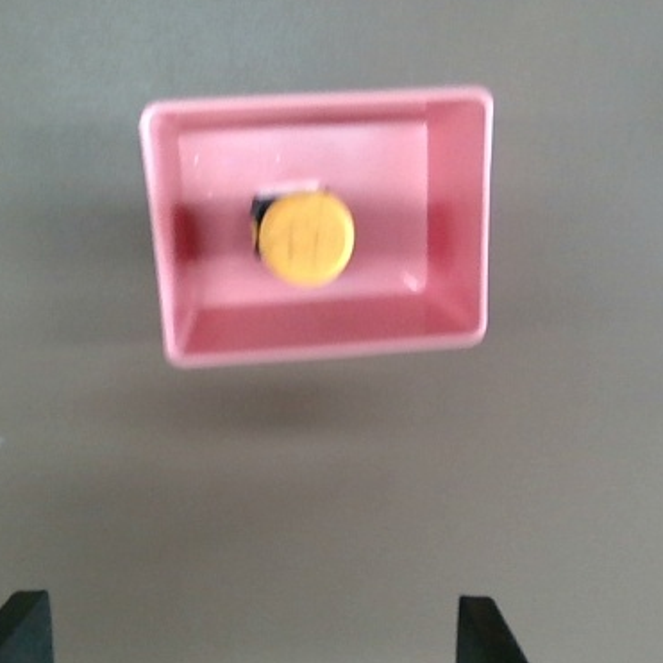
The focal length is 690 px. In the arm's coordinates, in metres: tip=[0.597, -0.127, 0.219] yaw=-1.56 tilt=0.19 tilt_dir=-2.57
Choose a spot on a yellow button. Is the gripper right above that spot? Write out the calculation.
Yellow button: at (308, 226)
Spot straight below the gripper: (239, 361)
Gap right in the image ~ 0.028 m
Gap up in the image ~ 0.079 m
Image right, in the arm's axes = (cos(yaw), sin(yaw)) = (cos(-1.56), sin(-1.56)) = (0.011, -1.000)
Image up, in the arm's axes = (-sin(yaw), cos(yaw)) = (1.000, 0.011)
Move = gap right * image right + gap up * image up = 0.028 * (0.011, -1.000) + 0.079 * (1.000, 0.011) = (0.079, -0.027) m
New position = tip + move = (0.597, -0.127) + (0.079, -0.027) = (0.676, -0.154) m
Length of the move = sqrt(0.079**2 + (-0.027)**2) = 0.083 m
Lined up (within 0.02 m)? 0.083 >= 0.02, so no
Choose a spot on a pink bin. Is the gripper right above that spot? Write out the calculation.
Pink bin: at (402, 154)
Spot straight below the gripper: (239, 361)
Gap right in the image ~ 0.086 m
Gap up in the image ~ 0.106 m
Image right, in the arm's axes = (cos(yaw), sin(yaw)) = (cos(-1.56), sin(-1.56)) = (0.011, -1.000)
Image up, in the arm's axes = (-sin(yaw), cos(yaw)) = (1.000, 0.011)
Move = gap right * image right + gap up * image up = 0.086 * (0.011, -1.000) + 0.106 * (1.000, 0.011) = (0.107, -0.085) m
New position = tip + move = (0.597, -0.127) + (0.107, -0.085) = (0.704, -0.212) m
Length of the move = sqrt(0.107**2 + (-0.085)**2) = 0.137 m
Lined up (within 0.02 m)? 0.137 >= 0.02, so no
